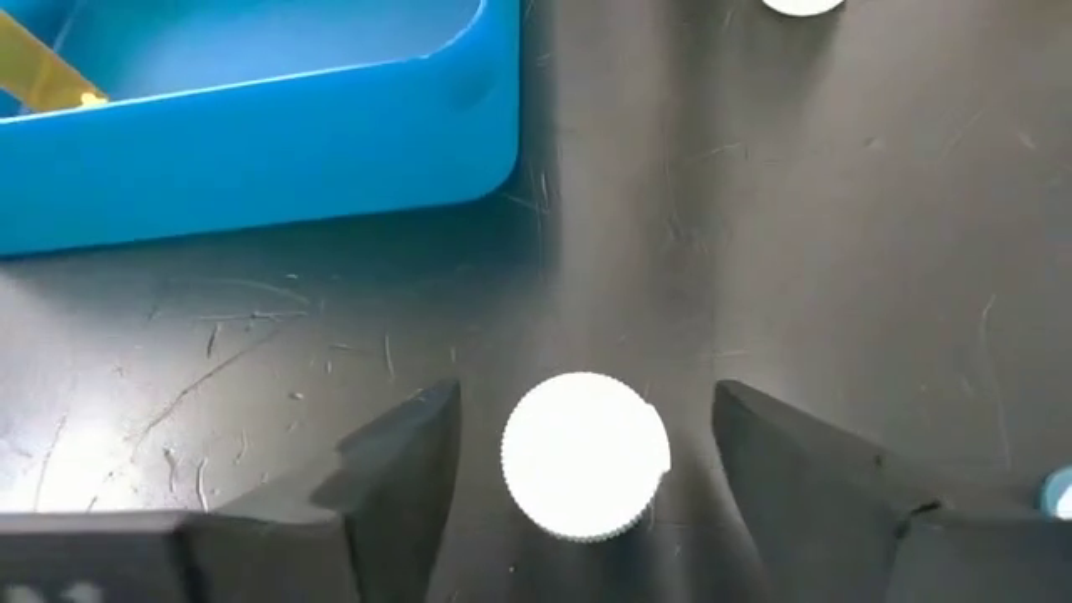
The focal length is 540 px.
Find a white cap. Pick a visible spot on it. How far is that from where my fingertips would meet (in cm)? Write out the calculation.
Where the fingertips would meet: at (591, 401), depth ≈ 11.0 cm
White cap: at (587, 443), depth ≈ 8.5 cm
Ahead = object depth - fingertip depth = 8.5 - 11.0 = -2.5 cm
Right of the fingertips ≈ -0.3 cm
Down from the fingertips ≈ 0.2 cm
Distance = √(ahead² + right² + down²) = √((-2.5)² + (-0.3)² + 0.2²) = 2.5 cm
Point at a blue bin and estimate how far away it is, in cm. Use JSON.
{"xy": [304, 109], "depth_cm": 13.9}
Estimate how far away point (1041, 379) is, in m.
0.132
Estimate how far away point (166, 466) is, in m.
0.163
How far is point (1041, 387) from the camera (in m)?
0.131
